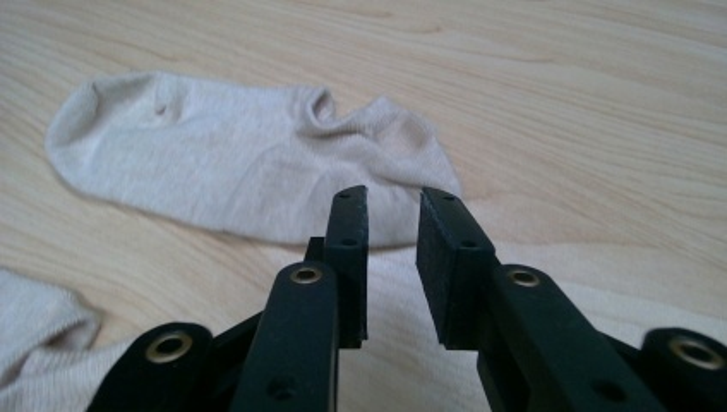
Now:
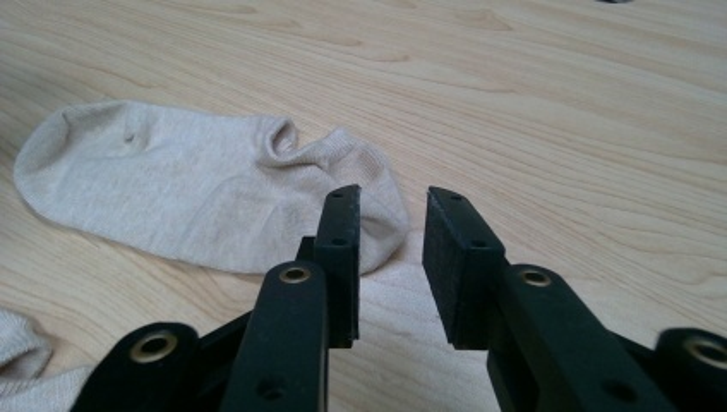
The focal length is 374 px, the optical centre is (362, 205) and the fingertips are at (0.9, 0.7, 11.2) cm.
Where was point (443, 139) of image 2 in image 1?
[484, 109]
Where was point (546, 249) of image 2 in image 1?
[600, 217]
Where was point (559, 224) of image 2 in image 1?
[612, 192]
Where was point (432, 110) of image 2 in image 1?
[471, 81]
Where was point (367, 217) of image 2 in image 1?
[419, 185]
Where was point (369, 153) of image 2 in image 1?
[414, 121]
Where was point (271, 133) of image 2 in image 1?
[312, 101]
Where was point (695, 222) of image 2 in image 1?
out of view
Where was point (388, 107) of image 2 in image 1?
[424, 77]
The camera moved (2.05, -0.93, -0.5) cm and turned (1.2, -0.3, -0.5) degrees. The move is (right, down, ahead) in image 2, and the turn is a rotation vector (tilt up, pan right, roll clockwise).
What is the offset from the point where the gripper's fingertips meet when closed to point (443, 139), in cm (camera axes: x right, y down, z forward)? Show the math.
In image 1: (484, 109)
Lens distortion: small
Corrected for the turn = (484, 109) rotated by (-1.2, 0.3, 0.5) degrees = (486, 118)
Disparity in x = 486 - 443 = 43 px
Pixels from centre = 486 - 362 = 124 px
Depth = (focal length · move right - pixels from centre · move ahead) / disparity = (374 · 2.05 - 124 · (-0.5)) / 43 = (766.7 - (-62)) / 43 = 828.7 / 43 = 19.3 cm
Right of the camera = (x - centre x) · depth / focal length = (443 - 362) · 19.3 / 374 = 4.2 cm
Down from the camera = (y - centre y) · depth / focal length = (139 - 205) · 19.3 / 374 = -3.4 cm
From the fingertips = (right, down, depth) - fingertips = (4.2, -3.4, 19.3) - (0.9, 0.7, 11.2) = (3.3, -4.1, 8.1) cm
Would closing now pinch that exact spot? no
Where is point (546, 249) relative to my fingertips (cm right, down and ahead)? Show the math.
In image 1: (600, 217)
Lens distortion: small
Corrected for the turn = (600, 217) rotated by (-1.2, 0.3, 0.5) degrees = (603, 227)
Disparity in x = 603 - 546 = 57 px
Pixels from centre = 603 - 362 = 241 px
Depth = (focal length · move right - pixels from centre · move ahead) / disparity = (374 · 2.05 - 241 · (-0.5)) / 57 = (766.7 - (-120.5)) / 57 = 887.2 / 57 = 15.6 cm
Right of the camera = (x - centre x) · depth / focal length = (546 - 362) · 15.6 / 374 = 7.7 cm
Down from the camera = (y - centre y) · depth / focal length = (249 - 205) · 15.6 / 374 = 1.8 cm
From the fingertips = (right, down, depth) - fingertips = (7.7, 1.8, 15.6) - (0.9, 0.7, 11.2) = (6.8, 1.1, 4.4) cm
Would closing now pinch that exact spot? no
